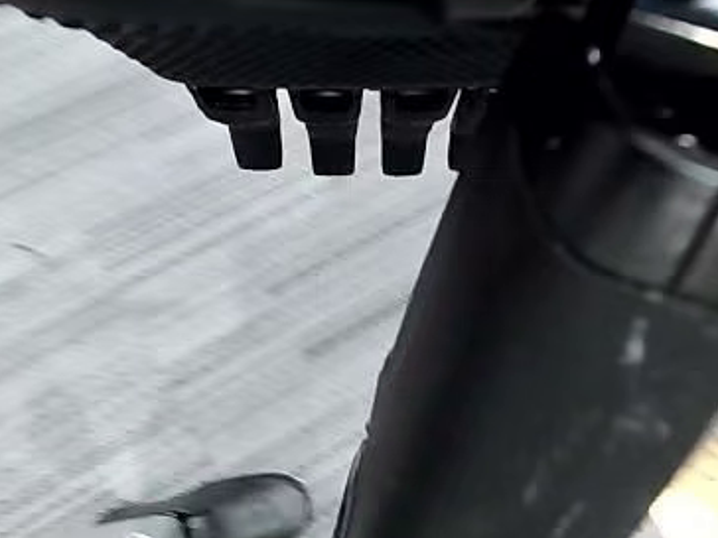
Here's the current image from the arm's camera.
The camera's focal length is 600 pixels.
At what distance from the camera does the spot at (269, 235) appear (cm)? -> 61.3
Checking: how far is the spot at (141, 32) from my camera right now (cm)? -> 6.6
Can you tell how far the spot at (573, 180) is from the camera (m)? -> 0.049
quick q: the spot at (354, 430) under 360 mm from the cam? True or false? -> false
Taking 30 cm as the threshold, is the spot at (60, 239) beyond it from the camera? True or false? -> true
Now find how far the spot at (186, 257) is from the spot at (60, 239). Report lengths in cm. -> 12.0
